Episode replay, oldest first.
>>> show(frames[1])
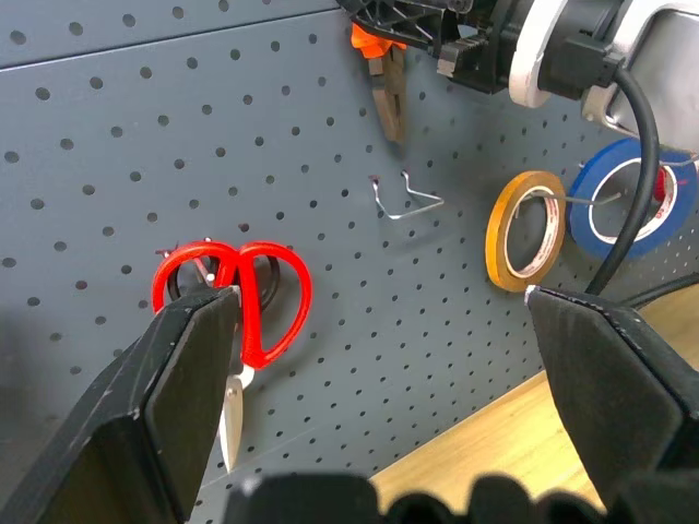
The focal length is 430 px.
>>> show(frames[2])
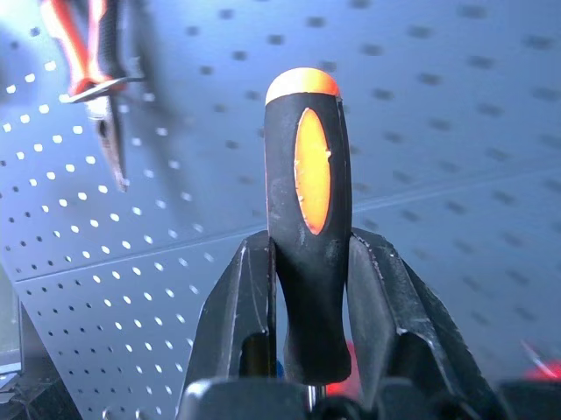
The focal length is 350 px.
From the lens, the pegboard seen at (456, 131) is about 19.5 cm away.
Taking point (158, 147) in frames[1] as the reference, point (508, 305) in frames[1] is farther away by 17.2 cm.
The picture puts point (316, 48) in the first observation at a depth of 24.0 cm.
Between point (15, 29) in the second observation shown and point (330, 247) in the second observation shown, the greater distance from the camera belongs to point (15, 29) in the second observation shown.
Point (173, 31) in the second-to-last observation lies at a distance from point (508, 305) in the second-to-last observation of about 33.3 cm.
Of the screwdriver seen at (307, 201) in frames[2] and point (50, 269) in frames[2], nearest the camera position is the screwdriver seen at (307, 201) in frames[2].
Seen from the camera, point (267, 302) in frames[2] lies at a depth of 7.0 cm.
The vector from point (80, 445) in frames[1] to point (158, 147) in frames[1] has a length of 19.7 cm.
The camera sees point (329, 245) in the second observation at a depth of 9.0 cm.
